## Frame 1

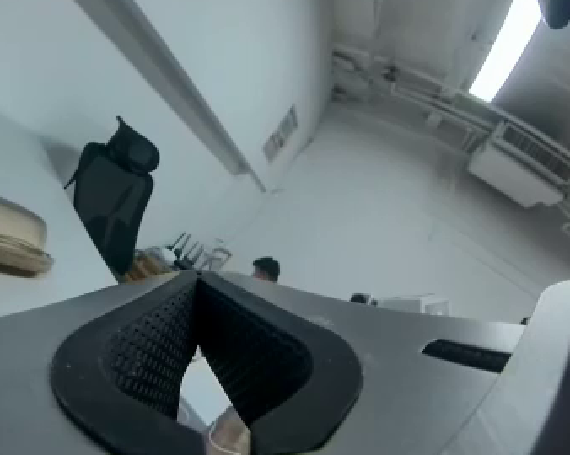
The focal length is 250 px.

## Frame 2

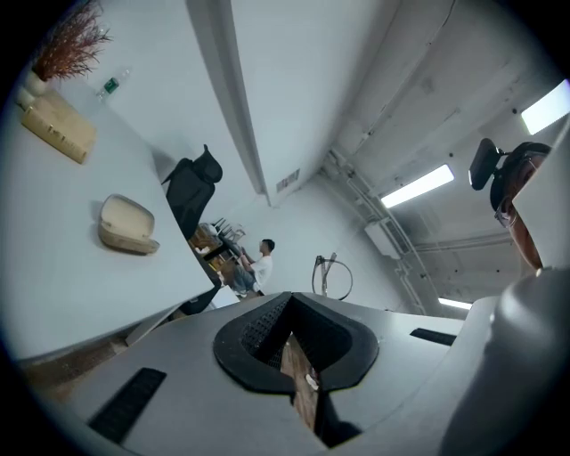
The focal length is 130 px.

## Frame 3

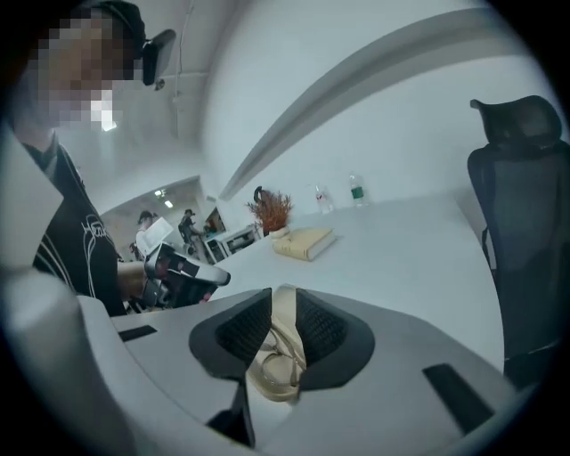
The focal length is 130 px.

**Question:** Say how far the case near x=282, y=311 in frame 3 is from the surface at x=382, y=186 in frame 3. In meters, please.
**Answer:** 0.77 m

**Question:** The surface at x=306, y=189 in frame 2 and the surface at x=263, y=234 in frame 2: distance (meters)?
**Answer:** I'd say 1.45 m.

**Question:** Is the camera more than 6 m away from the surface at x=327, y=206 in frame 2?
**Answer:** nope

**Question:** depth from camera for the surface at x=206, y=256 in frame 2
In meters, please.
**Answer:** Roughly 1.04 m.

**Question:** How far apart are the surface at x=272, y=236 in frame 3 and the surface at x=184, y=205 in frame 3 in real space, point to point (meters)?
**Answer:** It's about 4.98 m.

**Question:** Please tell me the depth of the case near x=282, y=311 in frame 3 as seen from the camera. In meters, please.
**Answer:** I'd say 0.19 m.

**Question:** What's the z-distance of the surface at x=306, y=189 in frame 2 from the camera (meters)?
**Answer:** The depth is 3.16 m.

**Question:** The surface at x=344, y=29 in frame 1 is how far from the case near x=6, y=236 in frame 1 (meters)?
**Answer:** Estimated: 2.83 m.

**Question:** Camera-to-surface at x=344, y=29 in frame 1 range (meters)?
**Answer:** The camera is 2.07 m from the surface at x=344, y=29 in frame 1.

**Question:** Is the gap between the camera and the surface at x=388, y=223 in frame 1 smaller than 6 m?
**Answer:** yep

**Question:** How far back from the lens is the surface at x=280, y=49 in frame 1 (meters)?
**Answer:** 1.60 m or so.

